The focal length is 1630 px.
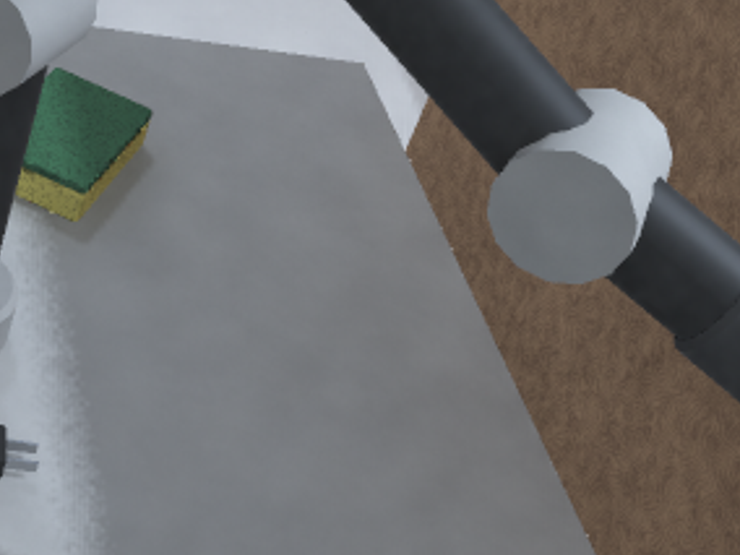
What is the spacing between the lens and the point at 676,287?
64.9 centimetres

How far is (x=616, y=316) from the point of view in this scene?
3.374 feet

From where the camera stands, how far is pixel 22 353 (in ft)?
2.832

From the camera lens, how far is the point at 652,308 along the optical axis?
661 millimetres

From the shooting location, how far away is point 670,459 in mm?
965

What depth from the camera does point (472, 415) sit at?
0.955m
